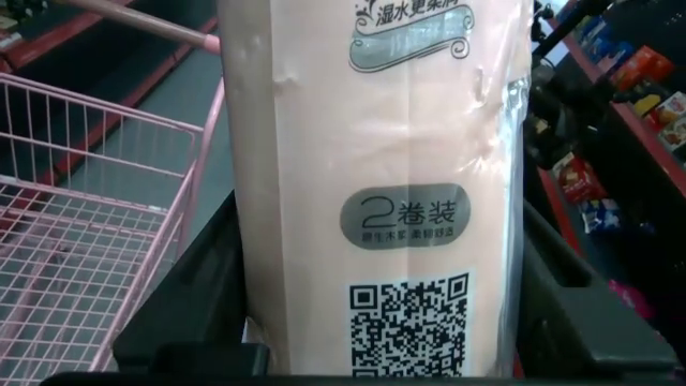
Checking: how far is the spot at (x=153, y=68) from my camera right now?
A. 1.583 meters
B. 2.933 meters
A
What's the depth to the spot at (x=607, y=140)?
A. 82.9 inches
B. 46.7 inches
B
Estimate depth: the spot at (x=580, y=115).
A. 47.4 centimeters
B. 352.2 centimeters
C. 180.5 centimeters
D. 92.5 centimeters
D
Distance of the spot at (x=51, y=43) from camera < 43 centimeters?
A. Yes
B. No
B
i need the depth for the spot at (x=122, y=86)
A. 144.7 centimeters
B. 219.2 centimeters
A
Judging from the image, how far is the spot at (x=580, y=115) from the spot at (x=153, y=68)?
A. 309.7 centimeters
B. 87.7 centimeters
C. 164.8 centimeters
C
